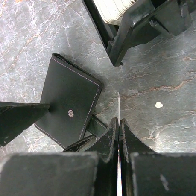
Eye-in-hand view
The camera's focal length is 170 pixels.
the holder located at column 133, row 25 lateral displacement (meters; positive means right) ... +0.008
